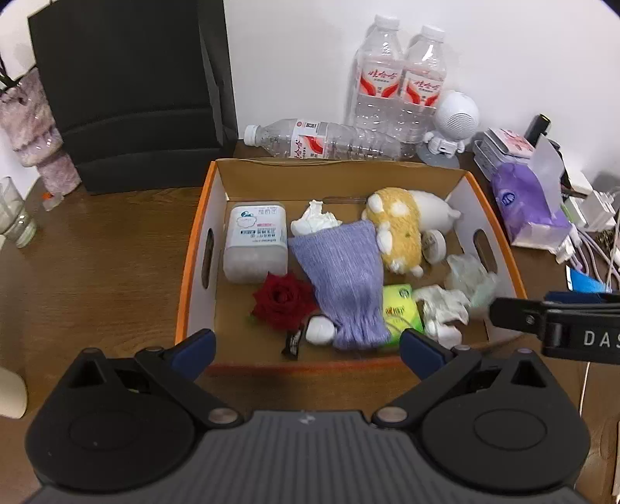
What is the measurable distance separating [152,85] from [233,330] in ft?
0.95

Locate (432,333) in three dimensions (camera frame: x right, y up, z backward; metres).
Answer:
(0.118, -0.070, -0.252)

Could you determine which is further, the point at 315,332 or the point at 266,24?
the point at 266,24

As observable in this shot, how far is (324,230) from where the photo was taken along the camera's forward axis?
0.30 meters

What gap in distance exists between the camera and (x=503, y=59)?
303 millimetres

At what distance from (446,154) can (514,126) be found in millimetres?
188

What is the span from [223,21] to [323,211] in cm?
29.6

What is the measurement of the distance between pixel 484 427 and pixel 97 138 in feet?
1.51

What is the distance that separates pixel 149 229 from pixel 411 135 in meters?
0.41

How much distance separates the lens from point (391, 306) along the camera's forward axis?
27.7cm

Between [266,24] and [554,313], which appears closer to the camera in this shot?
[554,313]

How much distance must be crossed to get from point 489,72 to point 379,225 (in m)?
0.35

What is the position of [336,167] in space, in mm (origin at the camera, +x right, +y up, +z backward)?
(32, 109, -328)

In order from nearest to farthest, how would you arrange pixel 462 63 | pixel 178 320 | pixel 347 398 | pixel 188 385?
pixel 188 385
pixel 178 320
pixel 347 398
pixel 462 63

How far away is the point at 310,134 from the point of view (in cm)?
36.4

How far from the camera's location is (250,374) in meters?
0.25

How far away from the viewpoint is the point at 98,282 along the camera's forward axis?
11.62 inches

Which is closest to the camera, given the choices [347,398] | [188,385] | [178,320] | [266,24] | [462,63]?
[188,385]

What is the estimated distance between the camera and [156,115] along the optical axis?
0.28 meters

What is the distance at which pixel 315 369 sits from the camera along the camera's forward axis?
0.805 ft

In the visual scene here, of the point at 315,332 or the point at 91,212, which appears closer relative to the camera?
the point at 315,332

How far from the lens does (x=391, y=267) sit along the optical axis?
11.52 inches

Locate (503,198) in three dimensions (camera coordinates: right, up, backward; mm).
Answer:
(308, 98, -376)
